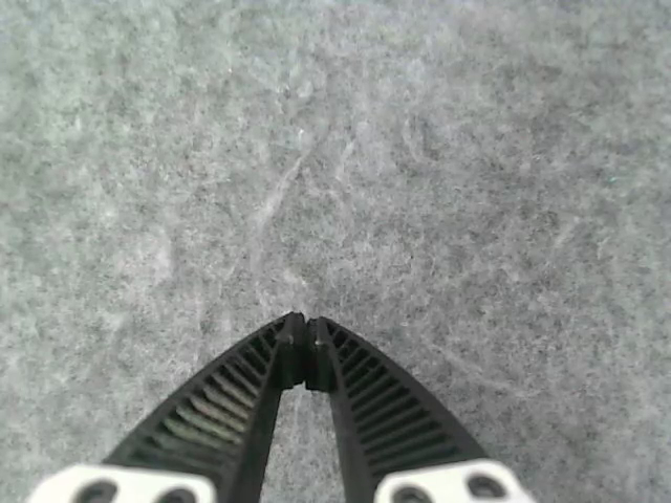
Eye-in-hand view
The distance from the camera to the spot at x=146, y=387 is 137 mm.
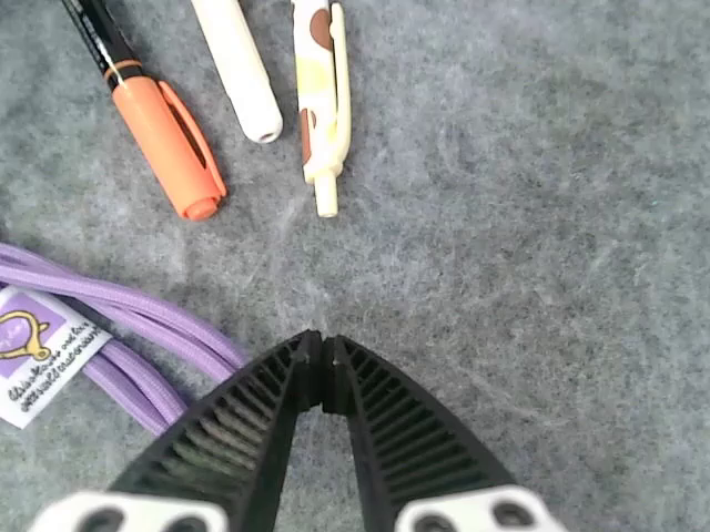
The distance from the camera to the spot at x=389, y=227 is 139 mm.
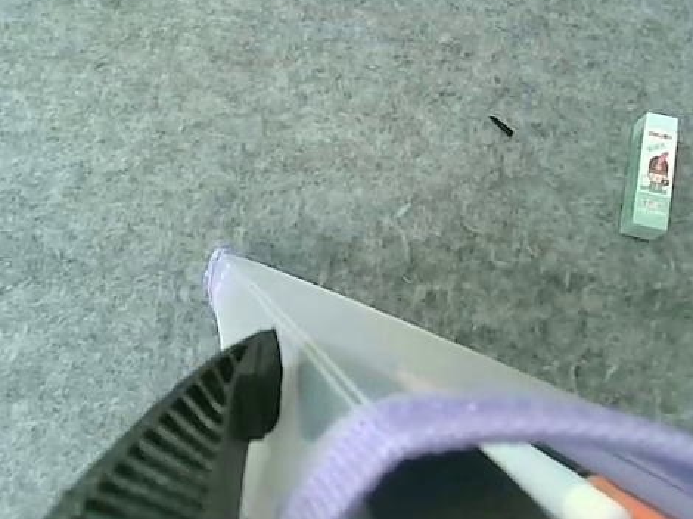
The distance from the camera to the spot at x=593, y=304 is 282 mm.
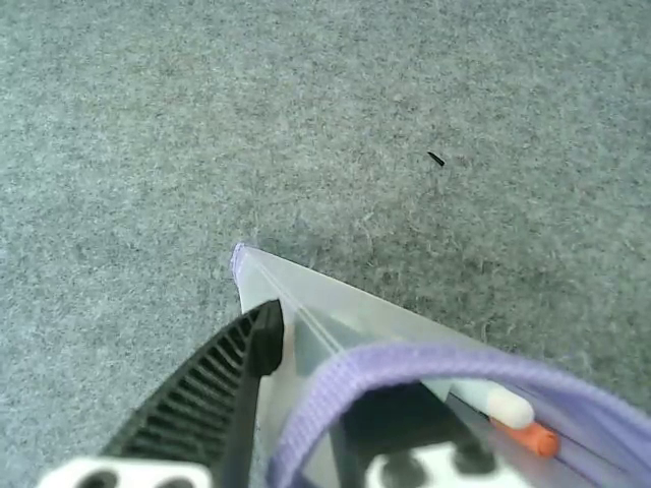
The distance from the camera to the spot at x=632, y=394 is 284 mm.
